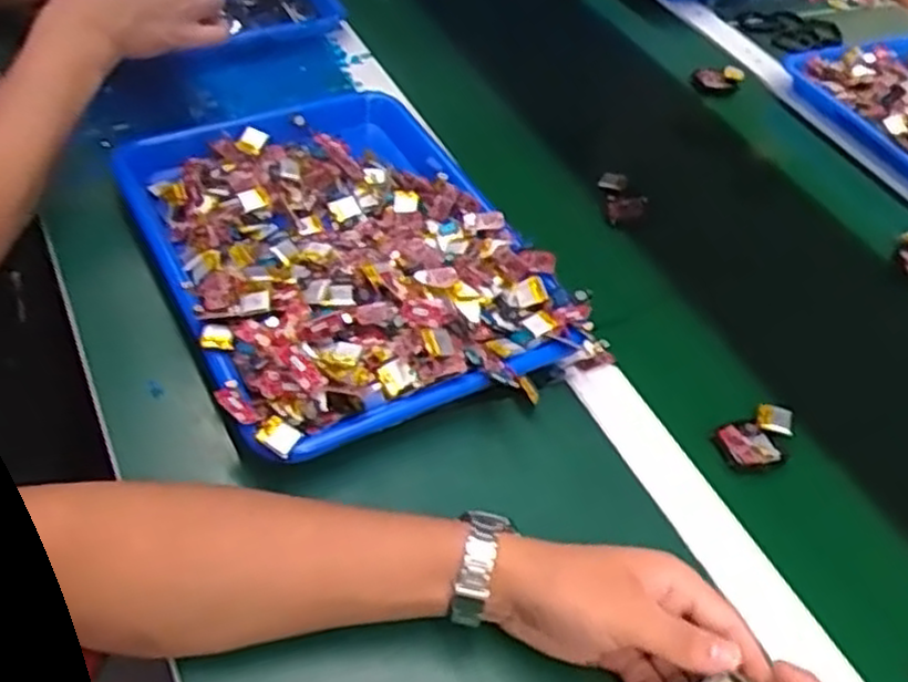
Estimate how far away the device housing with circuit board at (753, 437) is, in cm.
57.7
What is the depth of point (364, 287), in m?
0.591
